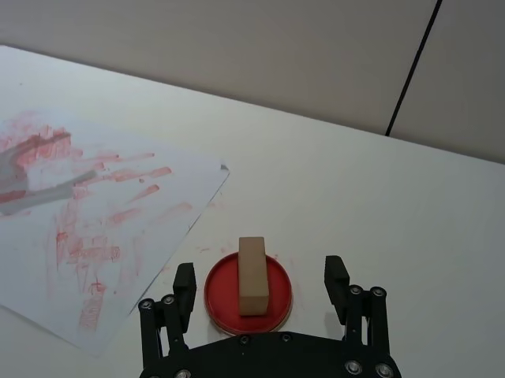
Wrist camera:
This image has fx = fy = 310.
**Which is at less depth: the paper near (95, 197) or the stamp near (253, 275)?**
The stamp.

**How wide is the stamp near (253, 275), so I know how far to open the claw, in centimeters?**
2.0 centimeters.

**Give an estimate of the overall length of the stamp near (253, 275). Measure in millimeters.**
56 millimeters.

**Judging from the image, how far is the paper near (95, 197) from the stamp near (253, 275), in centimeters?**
18.9 centimeters.

